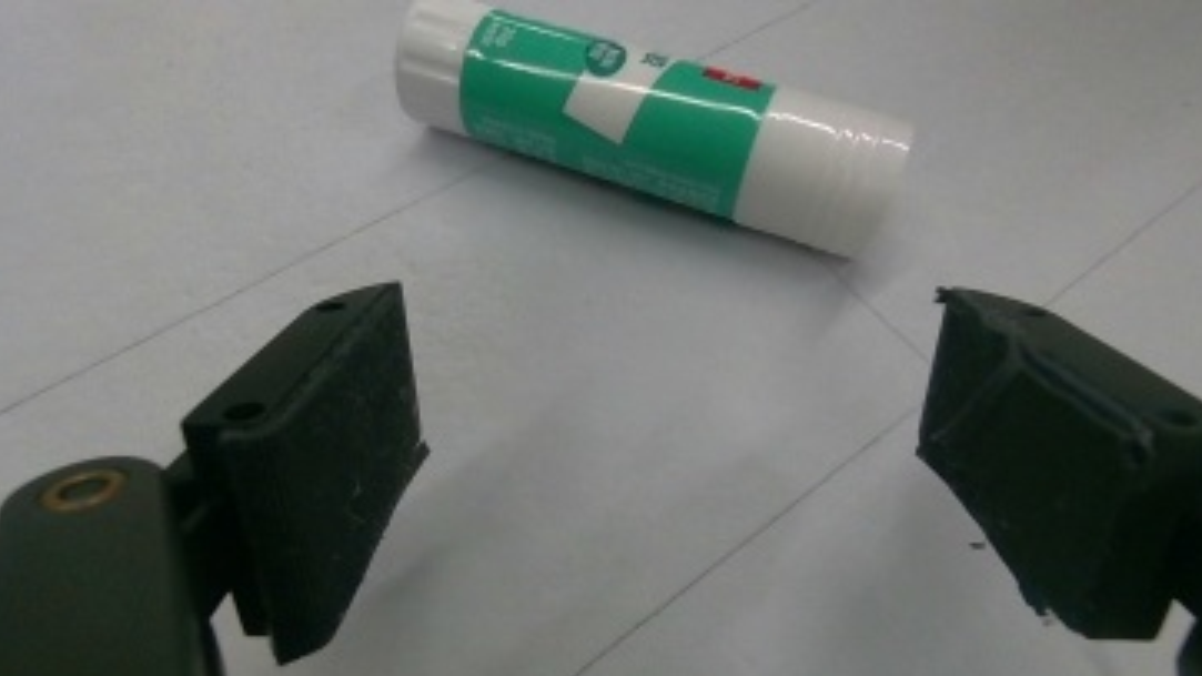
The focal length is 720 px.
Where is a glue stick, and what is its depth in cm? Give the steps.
Position in the image: (744, 148)
Edge pixels: (400, 38), (891, 195)
Size in pixels = sqrt((891 - 400)**2 + (195 - 38)**2) = 515 px
Physical size ~ 9.6 cm
Distance = focal length * physical size / size in pixels = 720 * 9.6 / 515 = 13.4 cm
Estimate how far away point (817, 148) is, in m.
0.13
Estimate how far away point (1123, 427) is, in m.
0.07
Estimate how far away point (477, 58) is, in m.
0.13
